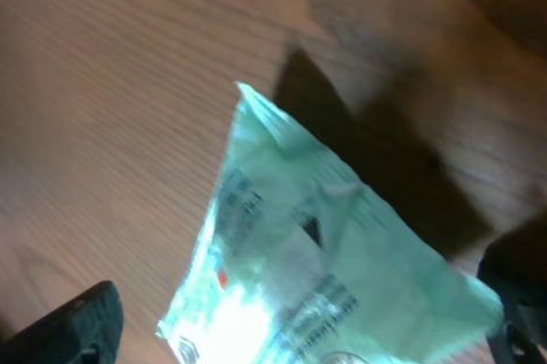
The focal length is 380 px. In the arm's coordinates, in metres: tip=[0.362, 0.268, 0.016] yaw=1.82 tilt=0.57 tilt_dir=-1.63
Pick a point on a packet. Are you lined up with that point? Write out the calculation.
Packet: pixel (319, 293)
Where the gripper would land: (286, 302)
Offset right in the picture ≈ 0.010 m
Offset up in the picture ≈ 0.009 m
Picture right, in the arm's axes = (cos(yaw), sin(yaw)) = (cos(1.82), sin(1.82)) = (-0.247, 0.969)
Picture up, in the arm's axes = (-sin(yaw), cos(yaw)) = (-0.969, -0.247)
Move = offset right * picture right + offset up * picture up = 0.010 * (-0.247, 0.969) + 0.009 * (-0.969, -0.247) = (-0.011, 0.007) m
Target = tip + move = (0.362, 0.268) + (-0.011, 0.007) = (0.351, 0.275) m
Distance to move = sqrt((-0.011)^2 + 0.007^2) = 0.013 m
Lined up (within 0.02 m)? 0.013 < 0.02, so yes
